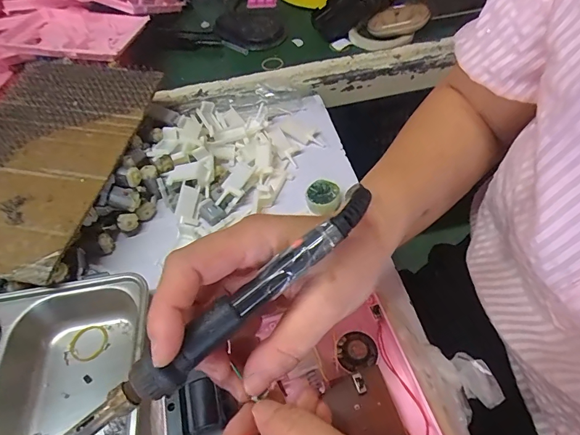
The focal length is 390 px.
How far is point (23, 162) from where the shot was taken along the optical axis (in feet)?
1.25

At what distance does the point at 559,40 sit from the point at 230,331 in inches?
8.76

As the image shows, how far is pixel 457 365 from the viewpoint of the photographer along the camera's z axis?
0.892ft

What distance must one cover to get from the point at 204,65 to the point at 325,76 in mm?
210

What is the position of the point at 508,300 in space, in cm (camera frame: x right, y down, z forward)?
(16.0, 6.1, 28.8)

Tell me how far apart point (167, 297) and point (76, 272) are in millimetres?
218

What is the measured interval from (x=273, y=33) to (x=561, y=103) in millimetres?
483

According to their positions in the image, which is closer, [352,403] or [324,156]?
[352,403]

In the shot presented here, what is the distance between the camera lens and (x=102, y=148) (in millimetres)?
393

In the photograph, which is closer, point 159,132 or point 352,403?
point 352,403

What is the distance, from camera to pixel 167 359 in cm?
16.3

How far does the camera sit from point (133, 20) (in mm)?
574

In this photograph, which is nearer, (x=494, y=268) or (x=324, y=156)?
(x=494, y=268)

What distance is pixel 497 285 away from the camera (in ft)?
0.98

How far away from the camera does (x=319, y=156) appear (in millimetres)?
446

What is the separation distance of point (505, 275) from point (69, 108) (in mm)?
449

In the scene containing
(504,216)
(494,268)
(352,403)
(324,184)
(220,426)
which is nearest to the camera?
(220,426)

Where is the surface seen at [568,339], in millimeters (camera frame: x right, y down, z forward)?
(171, 75, 241)

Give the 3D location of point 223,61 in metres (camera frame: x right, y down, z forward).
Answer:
(-0.104, -0.243, 0.613)

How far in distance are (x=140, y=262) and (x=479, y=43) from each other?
0.34 meters

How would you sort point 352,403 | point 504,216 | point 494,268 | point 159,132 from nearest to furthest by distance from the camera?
1. point 352,403
2. point 504,216
3. point 494,268
4. point 159,132

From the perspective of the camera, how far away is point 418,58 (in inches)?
20.75

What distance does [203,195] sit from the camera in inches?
16.20
